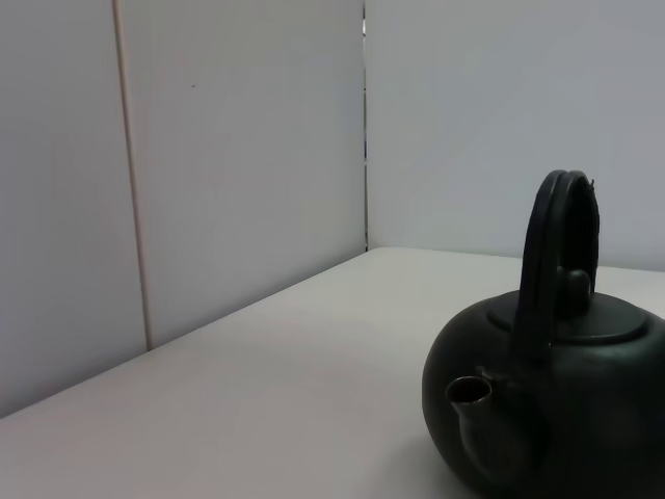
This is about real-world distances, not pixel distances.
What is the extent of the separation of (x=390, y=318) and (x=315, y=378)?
0.14 m

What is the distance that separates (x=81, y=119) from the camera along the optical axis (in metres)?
0.45

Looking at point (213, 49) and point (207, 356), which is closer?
point (207, 356)

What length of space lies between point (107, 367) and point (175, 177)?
0.528 ft

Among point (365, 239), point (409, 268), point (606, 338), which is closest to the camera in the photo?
point (606, 338)

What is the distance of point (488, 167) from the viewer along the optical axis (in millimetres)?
756

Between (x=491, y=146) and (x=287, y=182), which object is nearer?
(x=287, y=182)

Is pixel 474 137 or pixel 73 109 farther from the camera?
pixel 474 137

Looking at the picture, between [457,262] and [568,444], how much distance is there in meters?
0.51

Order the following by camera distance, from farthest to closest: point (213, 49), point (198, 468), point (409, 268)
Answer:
point (409, 268), point (213, 49), point (198, 468)

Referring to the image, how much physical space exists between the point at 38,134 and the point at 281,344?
23.8 cm

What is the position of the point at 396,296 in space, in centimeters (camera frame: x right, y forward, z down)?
(7.1, 63.5, 4.5)

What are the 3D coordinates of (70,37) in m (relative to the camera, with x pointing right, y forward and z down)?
(-0.172, 0.431, -0.144)

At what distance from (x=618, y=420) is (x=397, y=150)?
0.58 meters

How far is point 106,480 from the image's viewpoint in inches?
13.37

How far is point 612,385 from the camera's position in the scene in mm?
263

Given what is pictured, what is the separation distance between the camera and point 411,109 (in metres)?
0.78

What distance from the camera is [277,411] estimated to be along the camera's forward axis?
0.41m

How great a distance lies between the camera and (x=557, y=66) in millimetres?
694

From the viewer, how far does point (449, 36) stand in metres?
0.74

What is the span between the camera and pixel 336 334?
540 millimetres

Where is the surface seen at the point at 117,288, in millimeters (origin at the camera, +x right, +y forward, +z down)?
(-159, 487, 28)
